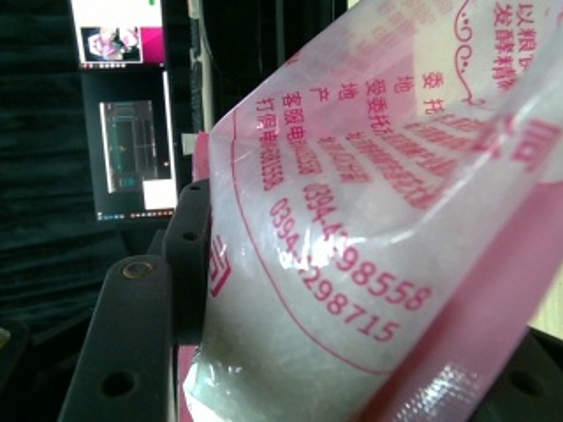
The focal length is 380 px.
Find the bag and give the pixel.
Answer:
(366, 218)

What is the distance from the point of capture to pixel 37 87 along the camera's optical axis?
2324mm

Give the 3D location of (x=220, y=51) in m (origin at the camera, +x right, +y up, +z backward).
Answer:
(-0.212, 0.551, -1.305)

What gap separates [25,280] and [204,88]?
205.3 centimetres

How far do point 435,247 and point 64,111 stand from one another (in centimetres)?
281.8

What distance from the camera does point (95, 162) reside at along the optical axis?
203.8 cm

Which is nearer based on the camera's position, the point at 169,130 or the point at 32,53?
the point at 169,130

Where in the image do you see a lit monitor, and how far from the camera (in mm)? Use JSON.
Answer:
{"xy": [131, 132], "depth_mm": 2034}

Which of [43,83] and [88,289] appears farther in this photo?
[88,289]

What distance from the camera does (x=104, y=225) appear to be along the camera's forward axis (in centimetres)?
210.9

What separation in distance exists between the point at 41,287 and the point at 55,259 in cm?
23.3

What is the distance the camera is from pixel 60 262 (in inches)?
100.58

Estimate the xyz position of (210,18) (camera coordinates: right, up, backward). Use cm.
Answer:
(-24.5, 65.7, -128.1)

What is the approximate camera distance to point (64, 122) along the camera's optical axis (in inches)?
94.35

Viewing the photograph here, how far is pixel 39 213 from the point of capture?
247.4 cm

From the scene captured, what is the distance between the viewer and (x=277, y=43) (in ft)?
4.53

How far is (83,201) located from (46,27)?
1128mm

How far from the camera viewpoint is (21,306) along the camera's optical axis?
2549mm

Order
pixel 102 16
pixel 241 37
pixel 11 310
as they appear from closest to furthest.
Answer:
pixel 241 37 → pixel 102 16 → pixel 11 310
